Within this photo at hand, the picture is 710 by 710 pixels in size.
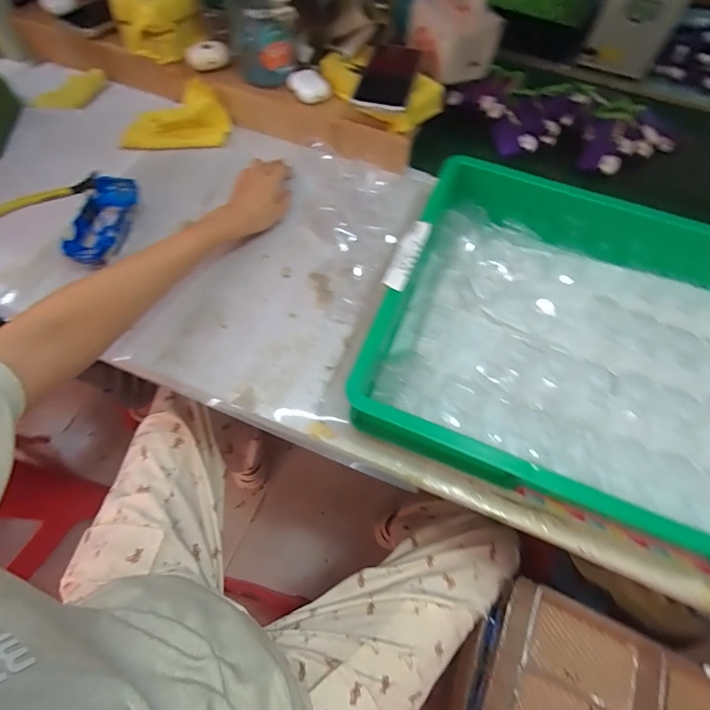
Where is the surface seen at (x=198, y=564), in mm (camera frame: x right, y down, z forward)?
(-218, 291, 571)

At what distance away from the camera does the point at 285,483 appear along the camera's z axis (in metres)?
1.127

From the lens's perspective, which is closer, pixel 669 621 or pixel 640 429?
pixel 640 429

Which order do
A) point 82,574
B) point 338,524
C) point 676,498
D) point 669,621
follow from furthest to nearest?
1. point 338,524
2. point 669,621
3. point 82,574
4. point 676,498

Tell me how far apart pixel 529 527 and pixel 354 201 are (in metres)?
0.450

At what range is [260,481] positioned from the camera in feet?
3.683

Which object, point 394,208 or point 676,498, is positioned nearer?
point 676,498

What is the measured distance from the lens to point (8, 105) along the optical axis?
23.85 inches

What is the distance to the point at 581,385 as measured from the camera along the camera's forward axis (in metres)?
0.443

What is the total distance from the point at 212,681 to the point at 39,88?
92.3 centimetres

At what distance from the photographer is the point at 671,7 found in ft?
2.318

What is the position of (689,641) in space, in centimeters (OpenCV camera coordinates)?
(48.7, 41.8, 59.8)

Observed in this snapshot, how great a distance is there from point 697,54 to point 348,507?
122.1 cm

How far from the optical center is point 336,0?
2.539ft

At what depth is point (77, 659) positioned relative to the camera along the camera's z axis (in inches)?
10.34

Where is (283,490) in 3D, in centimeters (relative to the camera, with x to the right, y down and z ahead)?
(-19.7, 37.1, 112.2)

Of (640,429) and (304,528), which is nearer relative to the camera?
(640,429)

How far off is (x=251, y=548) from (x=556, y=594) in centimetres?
76.8

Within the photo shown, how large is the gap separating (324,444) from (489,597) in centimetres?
35.0

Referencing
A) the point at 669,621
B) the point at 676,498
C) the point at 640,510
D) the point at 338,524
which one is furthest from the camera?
the point at 338,524

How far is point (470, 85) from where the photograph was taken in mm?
690

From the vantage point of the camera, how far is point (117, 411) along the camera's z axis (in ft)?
3.714

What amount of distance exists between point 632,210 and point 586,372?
220mm
